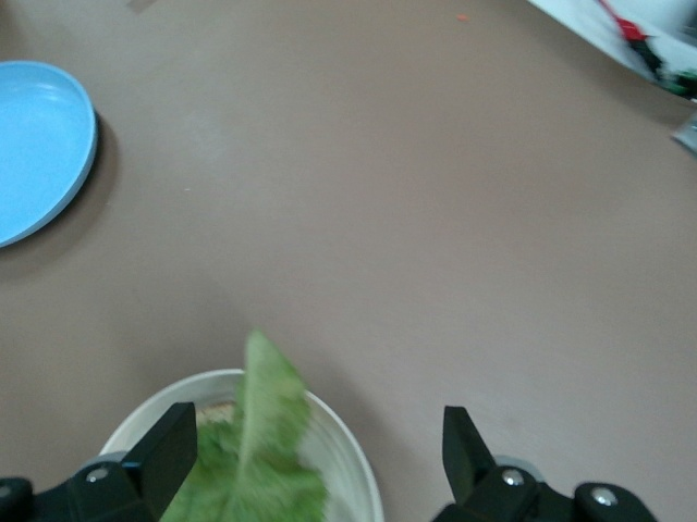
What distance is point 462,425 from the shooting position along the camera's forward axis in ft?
0.43

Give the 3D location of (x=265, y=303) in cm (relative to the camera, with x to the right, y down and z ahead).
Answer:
(-6.7, 3.2, 33.2)

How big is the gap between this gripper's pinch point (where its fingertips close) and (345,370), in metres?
0.15

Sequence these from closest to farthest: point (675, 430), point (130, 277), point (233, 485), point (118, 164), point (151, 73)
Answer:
point (233, 485) → point (675, 430) → point (130, 277) → point (118, 164) → point (151, 73)

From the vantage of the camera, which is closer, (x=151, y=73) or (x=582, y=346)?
(x=582, y=346)

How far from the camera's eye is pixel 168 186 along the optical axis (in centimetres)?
37.3

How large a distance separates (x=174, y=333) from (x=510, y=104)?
0.35 metres

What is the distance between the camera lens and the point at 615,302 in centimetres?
31.3

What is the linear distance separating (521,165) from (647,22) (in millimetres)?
199

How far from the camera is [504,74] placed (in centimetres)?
39.0

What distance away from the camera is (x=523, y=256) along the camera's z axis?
1.084 feet

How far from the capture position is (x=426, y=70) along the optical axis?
398 millimetres

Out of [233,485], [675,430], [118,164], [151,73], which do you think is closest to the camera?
[233,485]

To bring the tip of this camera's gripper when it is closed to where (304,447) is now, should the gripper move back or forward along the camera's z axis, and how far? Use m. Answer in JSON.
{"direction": "forward", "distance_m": 0.124}

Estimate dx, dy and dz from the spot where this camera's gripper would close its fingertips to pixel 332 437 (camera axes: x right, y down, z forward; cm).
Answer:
(-0.1, 5.8, 11.8)

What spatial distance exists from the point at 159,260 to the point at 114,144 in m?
0.13

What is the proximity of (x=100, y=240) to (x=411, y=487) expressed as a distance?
31.8cm

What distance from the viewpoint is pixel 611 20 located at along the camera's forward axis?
39.8 centimetres

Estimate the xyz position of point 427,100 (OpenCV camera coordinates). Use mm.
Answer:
(70, -149, 385)

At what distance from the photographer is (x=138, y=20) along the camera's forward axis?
0.45 m

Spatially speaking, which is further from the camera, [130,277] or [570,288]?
[130,277]

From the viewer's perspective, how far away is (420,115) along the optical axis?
1.248 feet

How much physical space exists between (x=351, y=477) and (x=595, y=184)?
297 mm

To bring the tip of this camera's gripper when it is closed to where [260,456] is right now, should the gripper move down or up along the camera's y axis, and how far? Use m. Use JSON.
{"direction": "down", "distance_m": 0.058}

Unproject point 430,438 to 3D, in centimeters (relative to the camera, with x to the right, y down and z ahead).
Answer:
(5.5, 12.2, 29.1)

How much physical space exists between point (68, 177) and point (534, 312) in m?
0.42

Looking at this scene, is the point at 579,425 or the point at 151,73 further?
the point at 151,73
